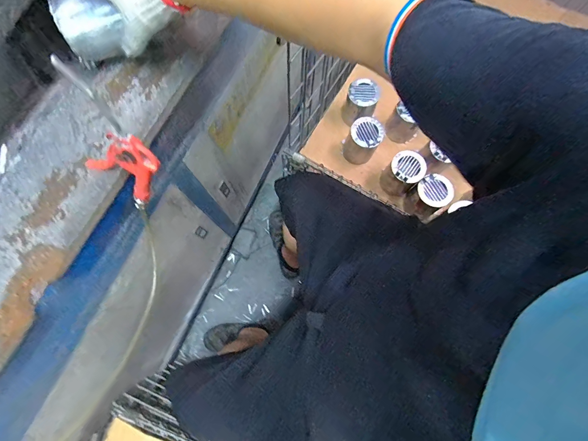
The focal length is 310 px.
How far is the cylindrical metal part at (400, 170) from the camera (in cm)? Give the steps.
Endpoints: (420, 154), (384, 191)
True size ≈ 13.8 cm
Apparent size = √((420 − 384)² + (191 − 154)²) = 52 px
Depth = focal length × true size / apparent size = 310 × 13.8 / 52 = 82.3 cm
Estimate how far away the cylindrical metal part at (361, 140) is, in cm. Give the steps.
Endpoints: (376, 119), (347, 161)
True size ≈ 14.1 cm
Apparent size = √((376 − 347)² + (161 − 119)²) = 51 px
Depth = focal length × true size / apparent size = 310 × 14.1 / 51 = 85.7 cm
